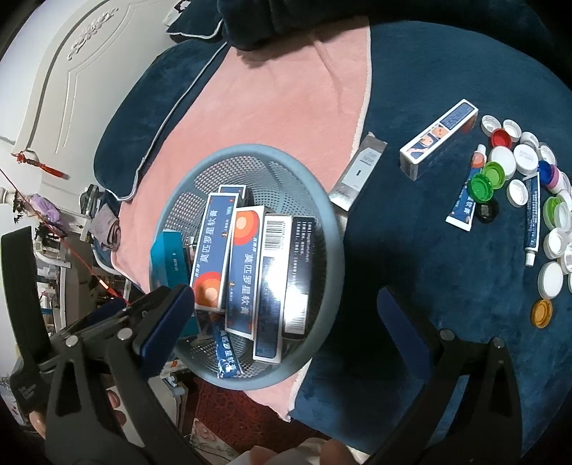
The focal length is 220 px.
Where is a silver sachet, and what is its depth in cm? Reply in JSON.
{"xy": [357, 172], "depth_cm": 21.2}
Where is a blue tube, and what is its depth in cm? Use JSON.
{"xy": [226, 360], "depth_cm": 18.4}
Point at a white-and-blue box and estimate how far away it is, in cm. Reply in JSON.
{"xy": [438, 140], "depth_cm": 17.0}
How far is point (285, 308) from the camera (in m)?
0.16
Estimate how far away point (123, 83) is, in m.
0.55
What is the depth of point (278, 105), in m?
0.34
